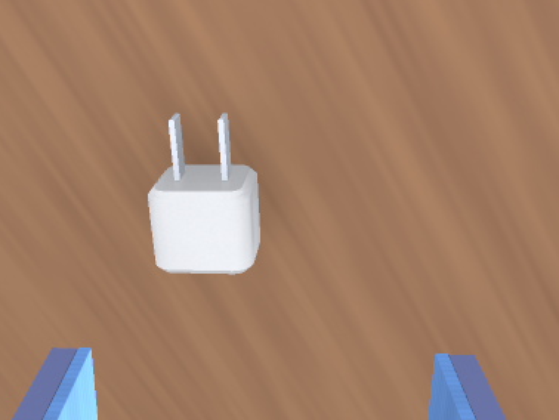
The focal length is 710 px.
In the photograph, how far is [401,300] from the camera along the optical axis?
0.697 feet

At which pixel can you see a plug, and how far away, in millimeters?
[204, 212], 181 millimeters

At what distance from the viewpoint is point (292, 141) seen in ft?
0.64

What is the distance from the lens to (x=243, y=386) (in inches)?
9.09

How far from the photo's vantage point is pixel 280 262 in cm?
21.1

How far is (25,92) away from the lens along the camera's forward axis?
199 mm

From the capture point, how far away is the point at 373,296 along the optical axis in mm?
213

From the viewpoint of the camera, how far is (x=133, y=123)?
0.653 ft

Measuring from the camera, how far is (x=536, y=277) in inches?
8.06
